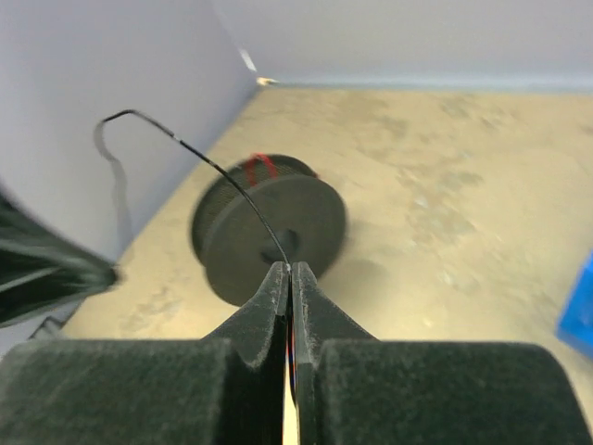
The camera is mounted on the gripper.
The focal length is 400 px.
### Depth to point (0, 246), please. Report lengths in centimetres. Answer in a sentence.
The distance between the camera and point (0, 246) comes out to 22.7 cm.

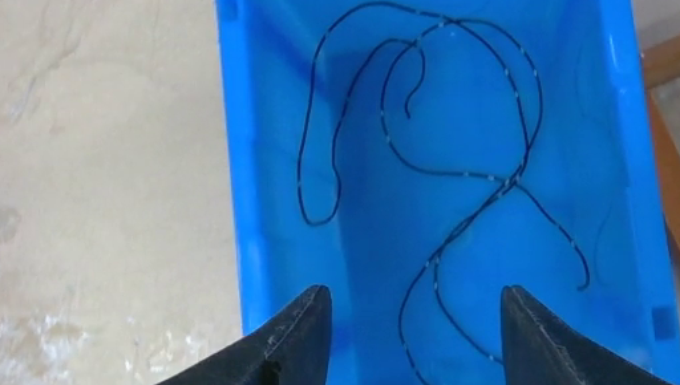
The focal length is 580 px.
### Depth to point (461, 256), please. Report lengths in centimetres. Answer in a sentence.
The distance between the camera and point (461, 256) comes out to 30.1 cm.

